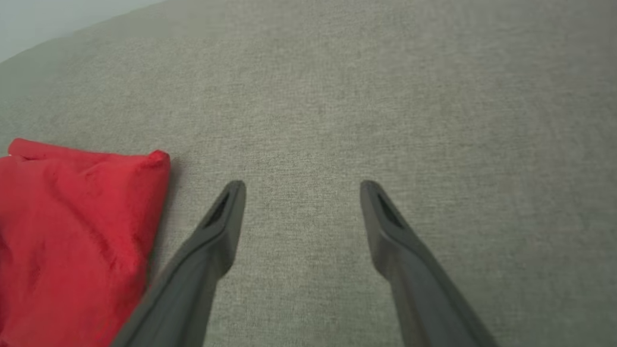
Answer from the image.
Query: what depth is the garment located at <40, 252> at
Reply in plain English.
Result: Maybe 19.7 centimeters.
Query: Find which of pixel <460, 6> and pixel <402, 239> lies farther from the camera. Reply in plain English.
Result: pixel <460, 6>
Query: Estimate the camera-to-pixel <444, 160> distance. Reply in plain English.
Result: About 18.0 centimeters.
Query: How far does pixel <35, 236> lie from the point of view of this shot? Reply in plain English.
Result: Roughly 20.0 centimeters.
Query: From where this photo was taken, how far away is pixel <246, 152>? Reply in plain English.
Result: It's about 21.6 centimeters away.
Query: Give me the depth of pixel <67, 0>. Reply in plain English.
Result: Roughly 61.1 centimeters from the viewpoint.
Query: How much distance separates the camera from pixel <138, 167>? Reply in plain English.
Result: Estimated at 20.3 centimeters.
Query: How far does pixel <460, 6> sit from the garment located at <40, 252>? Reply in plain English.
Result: Roughly 37.8 centimeters in a straight line.
